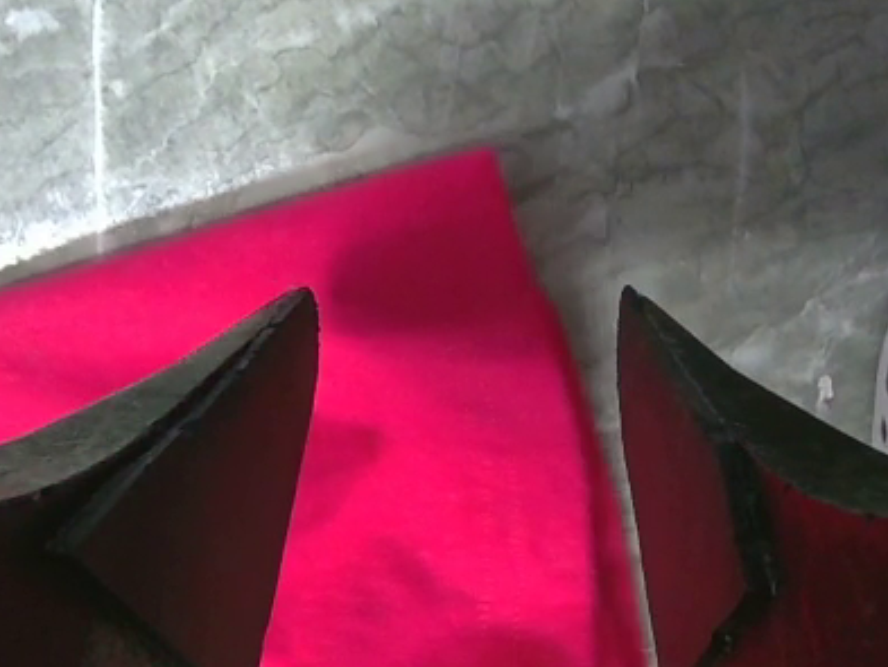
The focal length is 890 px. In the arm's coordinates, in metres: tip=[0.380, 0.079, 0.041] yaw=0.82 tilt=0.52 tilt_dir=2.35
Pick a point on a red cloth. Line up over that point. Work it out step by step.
Red cloth: pixel (455, 600)
Spot straight below the gripper: (466, 247)
Offset right in the image ≈ -0.004 m
Offset up in the image ≈ -0.087 m
Image right, in the arm's axes = (cos(yaw), sin(yaw)) = (cos(0.82), sin(0.82)) = (0.682, 0.731)
Image up, in the arm's axes = (-sin(yaw), cos(yaw)) = (-0.731, 0.682)
Move = offset right × image right + offset up × image up = -0.004 × (0.682, 0.731) + (-0.087) × (-0.731, 0.682) = (0.061, -0.062) m
Goal = tip + move = (0.380, 0.079) + (0.061, -0.062) = (0.441, 0.017) m
Length of the move = √(0.061² + (-0.062)²) = 0.087 m
Already lined up (within 0.02 m)? 0.087 ≥ 0.02, so no
